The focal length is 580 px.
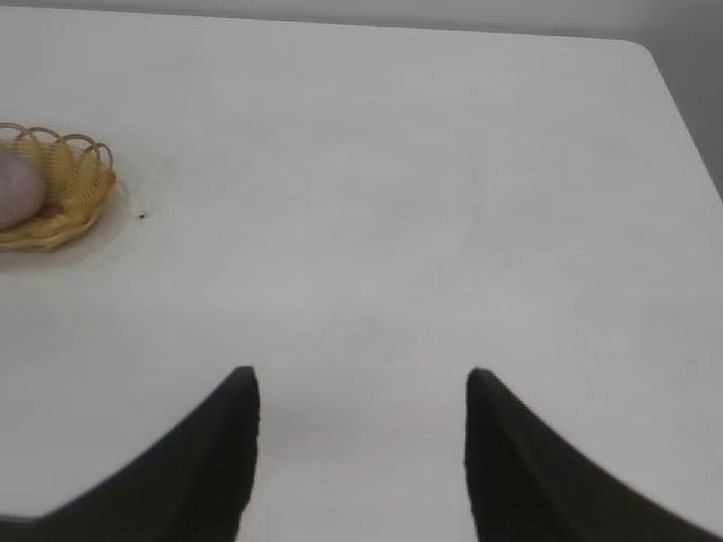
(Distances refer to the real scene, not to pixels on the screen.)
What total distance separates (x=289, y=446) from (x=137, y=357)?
0.12 metres

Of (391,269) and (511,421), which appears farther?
(391,269)

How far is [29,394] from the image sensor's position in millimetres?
366

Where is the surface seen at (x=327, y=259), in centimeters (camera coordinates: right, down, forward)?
(-2.9, 0.0, 44.6)

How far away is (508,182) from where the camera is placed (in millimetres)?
511

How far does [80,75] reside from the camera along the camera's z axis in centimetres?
59.0

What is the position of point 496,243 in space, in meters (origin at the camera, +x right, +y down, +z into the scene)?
(0.105, -0.013, 0.463)

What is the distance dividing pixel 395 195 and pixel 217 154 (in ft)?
0.54

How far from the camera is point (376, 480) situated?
338mm

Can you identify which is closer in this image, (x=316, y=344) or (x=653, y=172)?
(x=316, y=344)

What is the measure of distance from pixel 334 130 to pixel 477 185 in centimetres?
14.6

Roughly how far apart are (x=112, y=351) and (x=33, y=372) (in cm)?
4.8

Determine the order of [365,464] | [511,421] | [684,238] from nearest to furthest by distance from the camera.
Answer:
[511,421] < [365,464] < [684,238]

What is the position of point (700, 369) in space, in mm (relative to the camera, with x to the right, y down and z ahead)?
(227, 75, 396)

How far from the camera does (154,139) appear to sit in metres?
0.53

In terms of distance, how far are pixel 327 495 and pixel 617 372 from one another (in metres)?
0.21

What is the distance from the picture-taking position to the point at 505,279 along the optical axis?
44.0 centimetres

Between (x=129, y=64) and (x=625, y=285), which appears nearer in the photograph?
(x=625, y=285)

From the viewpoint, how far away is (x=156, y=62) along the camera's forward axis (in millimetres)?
610

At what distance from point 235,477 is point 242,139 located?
1.532 feet

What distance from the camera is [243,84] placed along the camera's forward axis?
59.2 cm

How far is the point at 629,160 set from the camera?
53.6 centimetres

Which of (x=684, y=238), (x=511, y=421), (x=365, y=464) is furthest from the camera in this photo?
(x=684, y=238)
